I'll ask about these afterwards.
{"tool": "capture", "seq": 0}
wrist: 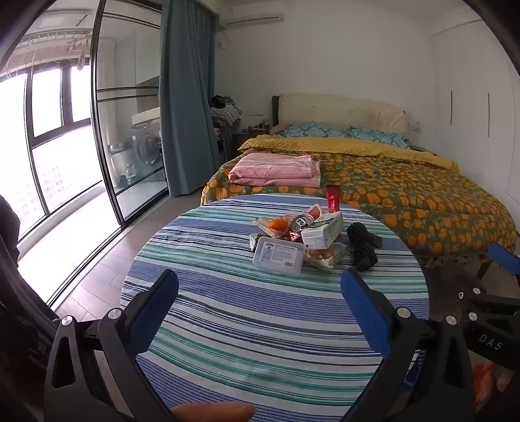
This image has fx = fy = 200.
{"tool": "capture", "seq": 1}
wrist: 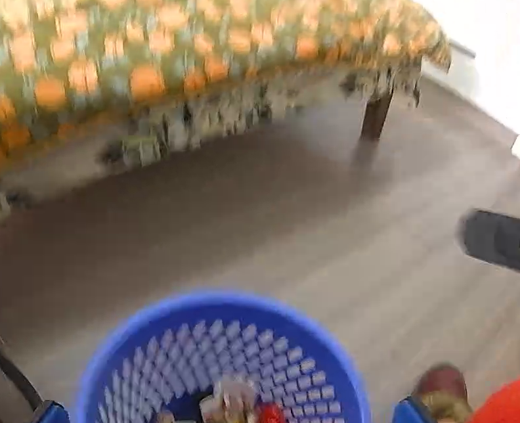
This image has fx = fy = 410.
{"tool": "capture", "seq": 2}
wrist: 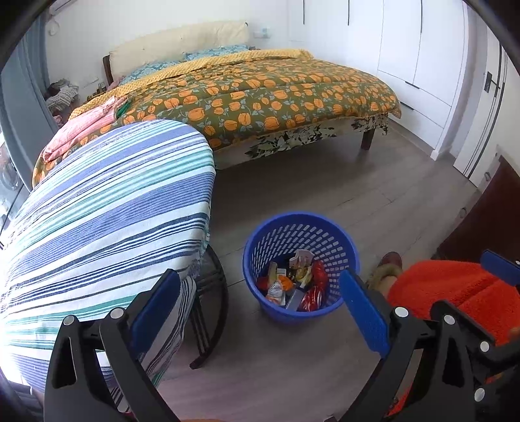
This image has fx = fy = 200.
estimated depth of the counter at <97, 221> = 20.9 centimeters
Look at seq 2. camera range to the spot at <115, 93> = 78.1 centimeters
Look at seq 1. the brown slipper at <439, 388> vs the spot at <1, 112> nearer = the spot at <1, 112>
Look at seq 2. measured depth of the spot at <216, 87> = 56.0 centimeters
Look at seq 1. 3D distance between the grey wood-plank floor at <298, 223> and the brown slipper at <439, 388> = 45.3 centimeters
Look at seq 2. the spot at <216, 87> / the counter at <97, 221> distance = 57.5 centimeters
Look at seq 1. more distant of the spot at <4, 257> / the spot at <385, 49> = the spot at <385, 49>
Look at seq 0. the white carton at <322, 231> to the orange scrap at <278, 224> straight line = 12.2 centimeters
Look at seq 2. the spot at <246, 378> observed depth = 43.8 centimeters
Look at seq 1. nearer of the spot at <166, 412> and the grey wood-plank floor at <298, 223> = the spot at <166, 412>
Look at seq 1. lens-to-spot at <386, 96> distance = 114.3 centimeters
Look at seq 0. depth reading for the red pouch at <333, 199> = 45.5 centimeters
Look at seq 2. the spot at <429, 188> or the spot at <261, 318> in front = the spot at <261, 318>
